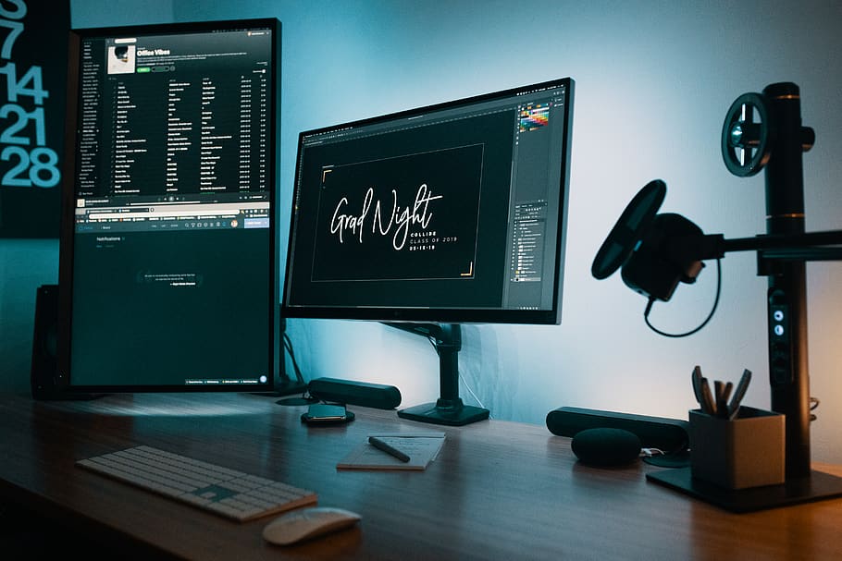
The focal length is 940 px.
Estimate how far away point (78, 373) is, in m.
1.364
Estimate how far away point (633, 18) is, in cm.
122.6
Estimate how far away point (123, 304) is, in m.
1.374
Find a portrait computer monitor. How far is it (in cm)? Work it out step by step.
Pixel: (169, 208)
Edges: (161, 388), (180, 25)
Size in pixels = sqrt((180 - 161)^2 + (388 - 25)^2) = 363 px
Real size ≈ 53.6 cm
Distance = focal length * real size / size in pixels = 940 * 53.6 / 363 = 138.8 cm
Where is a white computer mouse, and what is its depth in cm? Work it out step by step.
Pixel: (307, 524)
Edges: (263, 533), (359, 515)
Size in pixels = sqrt((359 - 263)^2 + (533 - 515)^2) = 98 px
Real size ≈ 8.5 cm
Distance = focal length * real size / size in pixels = 940 * 8.5 / 98 = 81.5 cm
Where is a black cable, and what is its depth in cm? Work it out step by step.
Pixel: (702, 323)
Edges: (652, 330), (721, 288)
Size in pixels = sqrt((721 - 652)^2 + (330 - 288)^2) = 81 px
Real size ≈ 8.1 cm
Distance = focal length * real size / size in pixels = 940 * 8.1 / 81 = 94.0 cm
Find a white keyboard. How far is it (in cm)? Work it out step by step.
Pixel: (200, 483)
Edges: (78, 461), (315, 502)
Size in pixels = sqrt((315 - 78)^2 + (502 - 461)^2) = 241 px
Real size ≈ 24.1 cm
Distance = focal length * real size / size in pixels = 940 * 24.1 / 241 = 94.0 cm
